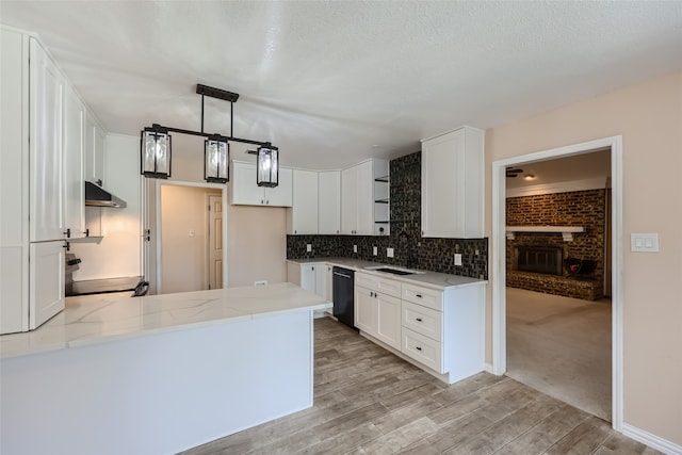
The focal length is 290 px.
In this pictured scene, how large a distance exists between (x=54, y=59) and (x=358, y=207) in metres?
3.34

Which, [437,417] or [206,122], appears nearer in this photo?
[437,417]

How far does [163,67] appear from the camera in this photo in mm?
1749

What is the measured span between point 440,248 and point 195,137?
117 inches

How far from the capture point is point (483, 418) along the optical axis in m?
2.14

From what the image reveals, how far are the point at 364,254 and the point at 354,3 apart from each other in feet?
12.3

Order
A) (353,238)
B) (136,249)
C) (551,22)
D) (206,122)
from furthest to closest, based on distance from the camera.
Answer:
(353,238)
(136,249)
(206,122)
(551,22)

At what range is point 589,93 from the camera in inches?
82.6

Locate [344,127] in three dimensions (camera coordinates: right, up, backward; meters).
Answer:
(0.04, 0.96, -2.78)

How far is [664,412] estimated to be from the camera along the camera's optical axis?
72.3 inches

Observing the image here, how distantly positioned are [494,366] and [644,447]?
1.03 metres

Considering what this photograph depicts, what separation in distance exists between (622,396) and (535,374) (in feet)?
2.71

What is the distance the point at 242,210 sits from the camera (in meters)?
4.50

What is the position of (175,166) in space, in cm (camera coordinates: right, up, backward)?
(-226, 83, -397)

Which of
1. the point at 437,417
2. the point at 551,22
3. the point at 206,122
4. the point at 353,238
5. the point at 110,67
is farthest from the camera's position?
the point at 353,238

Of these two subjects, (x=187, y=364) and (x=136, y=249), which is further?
(x=136, y=249)

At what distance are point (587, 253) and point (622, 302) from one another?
4819mm

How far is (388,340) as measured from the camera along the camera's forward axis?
3.21m

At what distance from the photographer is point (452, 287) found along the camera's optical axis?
2598 millimetres

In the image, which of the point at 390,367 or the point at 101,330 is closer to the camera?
the point at 101,330

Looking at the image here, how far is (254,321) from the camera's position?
2045mm

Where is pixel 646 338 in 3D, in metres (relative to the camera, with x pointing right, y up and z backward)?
(2.00, -0.73, -1.91)

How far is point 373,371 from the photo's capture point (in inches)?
112
